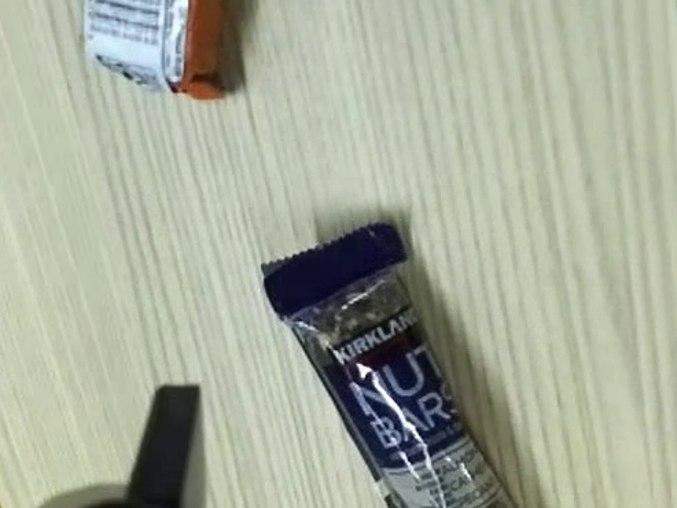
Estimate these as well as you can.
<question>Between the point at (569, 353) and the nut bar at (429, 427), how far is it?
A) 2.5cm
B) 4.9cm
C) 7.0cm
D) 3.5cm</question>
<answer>B</answer>
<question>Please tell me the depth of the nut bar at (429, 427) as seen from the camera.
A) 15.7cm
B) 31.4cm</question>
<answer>B</answer>
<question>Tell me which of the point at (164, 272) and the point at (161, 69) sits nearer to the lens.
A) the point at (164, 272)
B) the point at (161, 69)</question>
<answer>B</answer>
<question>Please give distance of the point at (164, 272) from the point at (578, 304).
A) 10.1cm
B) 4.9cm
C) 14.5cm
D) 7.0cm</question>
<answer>C</answer>
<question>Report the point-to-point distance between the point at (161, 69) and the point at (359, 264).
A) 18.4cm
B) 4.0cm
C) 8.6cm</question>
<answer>C</answer>
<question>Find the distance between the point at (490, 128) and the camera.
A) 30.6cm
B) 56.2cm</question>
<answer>A</answer>
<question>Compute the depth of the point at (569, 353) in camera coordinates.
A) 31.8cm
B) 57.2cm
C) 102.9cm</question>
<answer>A</answer>
